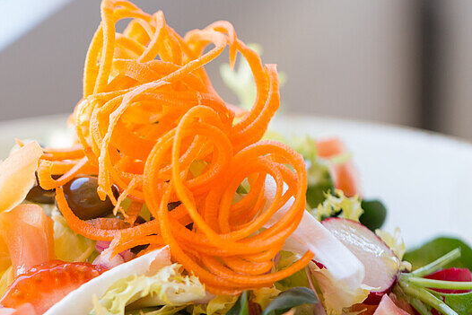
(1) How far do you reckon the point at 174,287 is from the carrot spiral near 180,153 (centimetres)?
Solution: 4.3 cm
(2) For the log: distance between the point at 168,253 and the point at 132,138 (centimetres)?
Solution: 3.6 cm
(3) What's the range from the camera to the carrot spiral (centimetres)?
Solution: 41.0 cm
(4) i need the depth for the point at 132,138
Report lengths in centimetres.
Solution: 41.4 cm
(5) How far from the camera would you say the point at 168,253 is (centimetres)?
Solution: 40.2 cm
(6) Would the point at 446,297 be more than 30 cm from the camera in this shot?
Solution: yep
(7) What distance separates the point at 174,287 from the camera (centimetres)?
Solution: 38.9 cm
